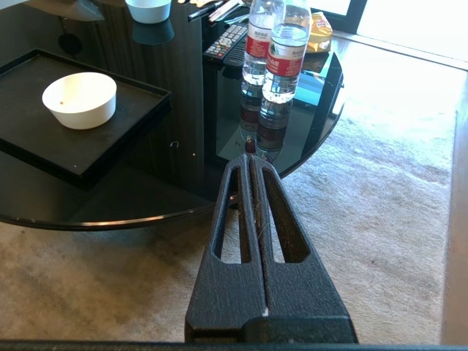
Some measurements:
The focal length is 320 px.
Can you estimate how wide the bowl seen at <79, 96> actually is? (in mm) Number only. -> 116
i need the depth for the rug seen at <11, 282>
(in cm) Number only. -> 80.3
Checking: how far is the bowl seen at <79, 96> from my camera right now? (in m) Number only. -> 0.564
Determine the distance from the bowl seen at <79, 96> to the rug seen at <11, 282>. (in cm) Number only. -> 55.3
